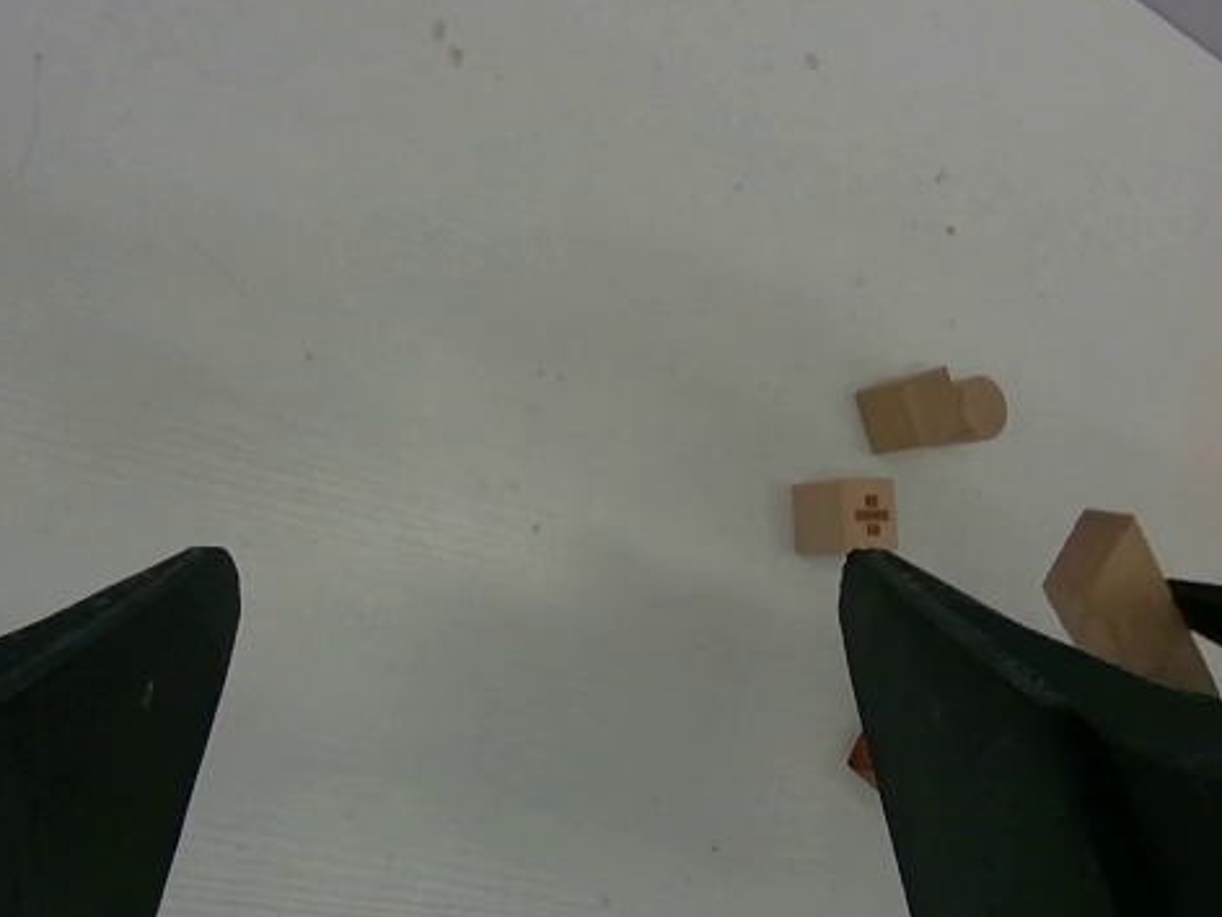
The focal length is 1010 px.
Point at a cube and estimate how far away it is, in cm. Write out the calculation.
Pixel: (845, 511)
Edge pixels: (793, 520), (893, 513)
Apparent size = sqrt((893 - 793)^2 + (520 - 513)^2) = 100 px
Physical size: about 4.1 cm
Depth = focal length * physical size / apparent size = 1010 * 4.1 / 100 = 41.4 cm
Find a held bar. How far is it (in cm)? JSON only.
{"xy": [1124, 594], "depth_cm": 29.8}
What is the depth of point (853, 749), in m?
0.429
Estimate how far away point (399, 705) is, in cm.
34.1
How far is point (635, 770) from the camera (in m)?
0.380
